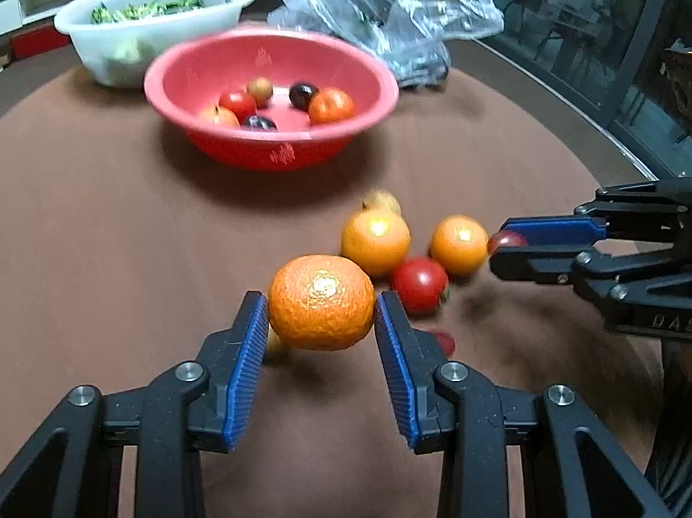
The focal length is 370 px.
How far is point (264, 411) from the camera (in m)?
0.152
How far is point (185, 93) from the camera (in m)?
0.284
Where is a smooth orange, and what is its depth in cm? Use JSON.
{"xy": [320, 296], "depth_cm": 11.8}
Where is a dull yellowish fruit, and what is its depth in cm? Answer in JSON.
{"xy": [389, 197], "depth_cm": 23.2}
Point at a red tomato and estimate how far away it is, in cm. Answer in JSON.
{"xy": [422, 283], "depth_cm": 18.7}
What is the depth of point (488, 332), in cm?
19.5
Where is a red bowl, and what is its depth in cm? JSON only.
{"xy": [191, 75], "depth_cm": 29.3}
